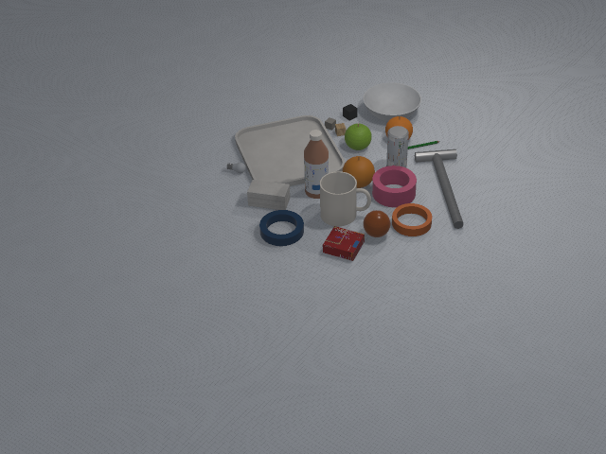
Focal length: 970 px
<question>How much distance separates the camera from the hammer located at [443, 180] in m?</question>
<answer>Depth: 2.51 m.</answer>
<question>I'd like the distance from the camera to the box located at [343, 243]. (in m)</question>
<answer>Around 2.33 m.</answer>
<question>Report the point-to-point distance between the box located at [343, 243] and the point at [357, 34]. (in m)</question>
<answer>Just about 1.03 m.</answer>
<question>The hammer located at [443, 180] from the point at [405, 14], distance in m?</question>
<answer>0.91 m</answer>
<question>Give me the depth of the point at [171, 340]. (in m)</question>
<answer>It's about 2.15 m away.</answer>
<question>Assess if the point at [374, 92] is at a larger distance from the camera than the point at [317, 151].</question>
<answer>Yes</answer>
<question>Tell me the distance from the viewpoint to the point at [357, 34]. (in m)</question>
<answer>Close to 3.12 m.</answer>
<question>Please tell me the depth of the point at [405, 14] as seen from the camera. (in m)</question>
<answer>Looks like 3.21 m.</answer>
